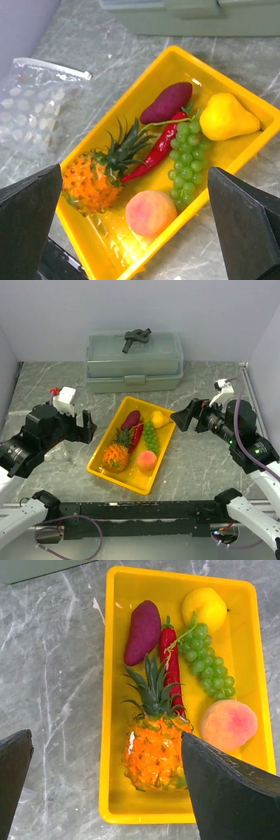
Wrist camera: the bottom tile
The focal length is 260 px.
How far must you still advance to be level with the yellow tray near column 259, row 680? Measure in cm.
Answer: It's 19.6 cm.
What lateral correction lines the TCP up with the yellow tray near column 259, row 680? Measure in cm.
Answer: I'd say 22.1 cm to the right.
